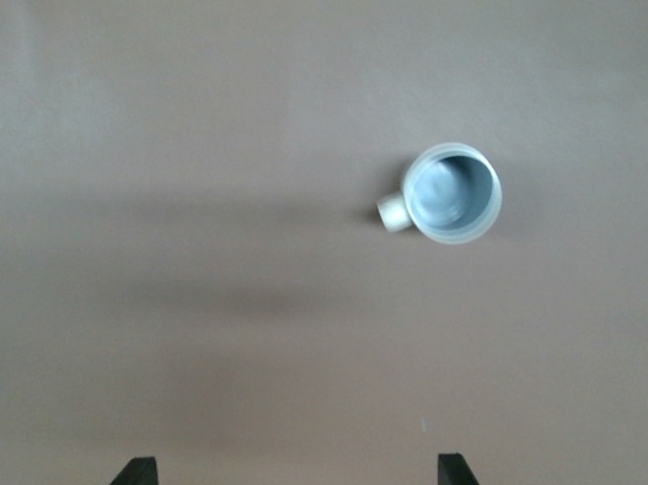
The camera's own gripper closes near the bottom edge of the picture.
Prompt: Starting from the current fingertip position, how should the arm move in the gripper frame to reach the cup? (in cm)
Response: Roughly 14.2 centimetres to the right, 11.7 centimetres up and 36.4 centimetres forward.

